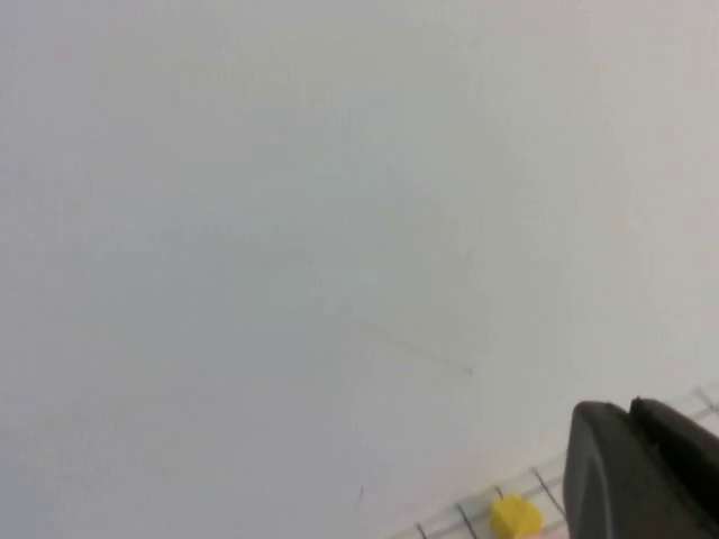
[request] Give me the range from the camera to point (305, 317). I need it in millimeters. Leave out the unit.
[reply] 500
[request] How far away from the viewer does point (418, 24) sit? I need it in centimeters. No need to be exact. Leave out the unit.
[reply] 41
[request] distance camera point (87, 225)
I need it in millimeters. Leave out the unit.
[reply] 396
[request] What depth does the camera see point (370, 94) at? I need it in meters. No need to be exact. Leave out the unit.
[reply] 0.42
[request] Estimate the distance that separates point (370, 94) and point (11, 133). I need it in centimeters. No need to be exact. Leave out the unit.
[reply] 20
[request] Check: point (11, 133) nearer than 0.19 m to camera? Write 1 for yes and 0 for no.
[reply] 0
